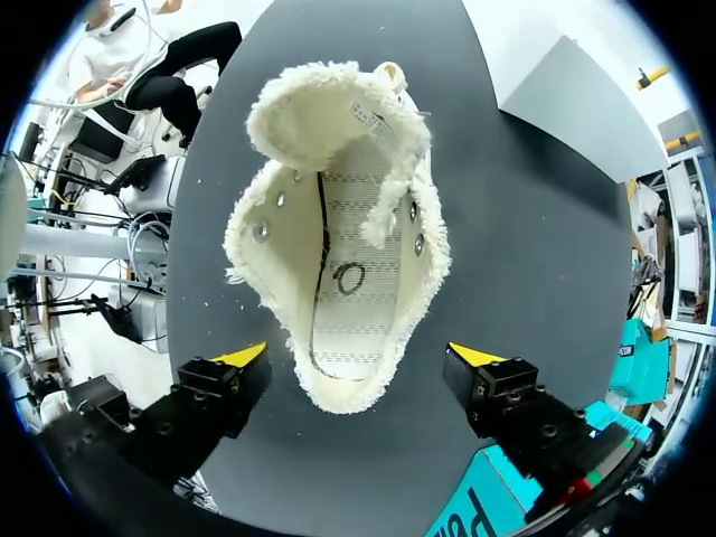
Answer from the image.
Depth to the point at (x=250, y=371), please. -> 8.3cm
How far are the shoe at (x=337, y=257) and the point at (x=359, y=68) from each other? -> 21.1cm
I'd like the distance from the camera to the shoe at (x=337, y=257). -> 17.9cm
